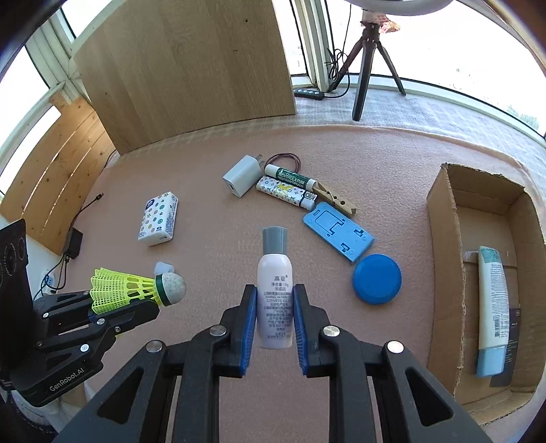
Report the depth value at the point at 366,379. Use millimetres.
approximately 51 millimetres
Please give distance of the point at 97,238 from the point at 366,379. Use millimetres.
approximately 518 millimetres
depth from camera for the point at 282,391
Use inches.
approximately 6.5 inches
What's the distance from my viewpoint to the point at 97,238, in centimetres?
approximately 34.7 centimetres
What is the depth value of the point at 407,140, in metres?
approximately 0.265 metres
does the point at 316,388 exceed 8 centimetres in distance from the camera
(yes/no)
yes
